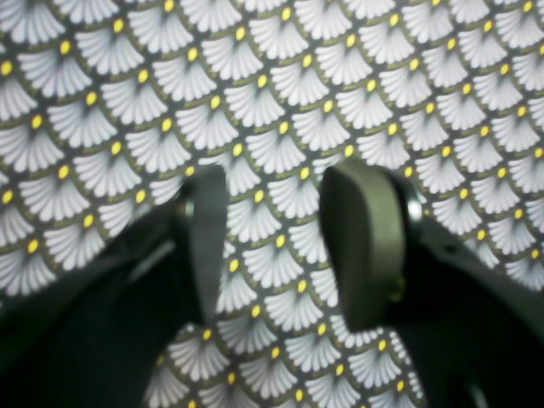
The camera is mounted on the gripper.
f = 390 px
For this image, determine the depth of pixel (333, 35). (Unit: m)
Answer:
0.213
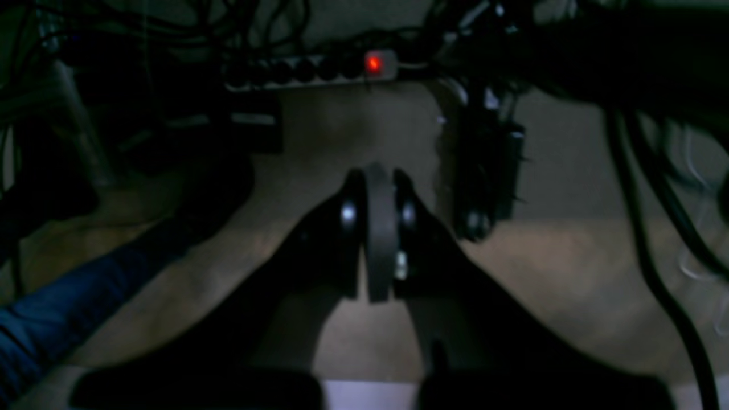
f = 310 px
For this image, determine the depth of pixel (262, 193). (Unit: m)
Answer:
0.459
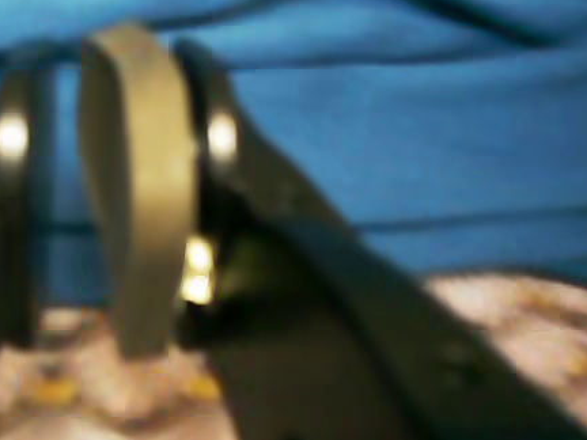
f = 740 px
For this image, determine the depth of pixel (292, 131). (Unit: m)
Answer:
0.182
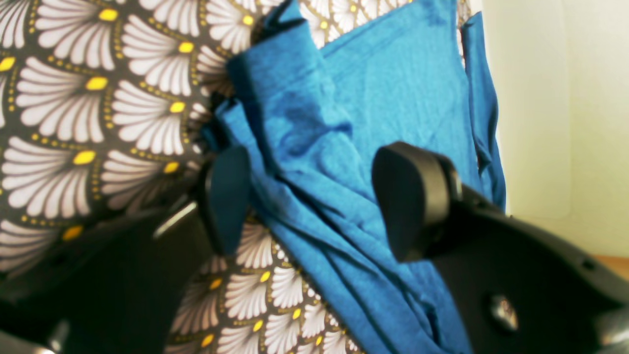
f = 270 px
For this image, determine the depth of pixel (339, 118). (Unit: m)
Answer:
0.162
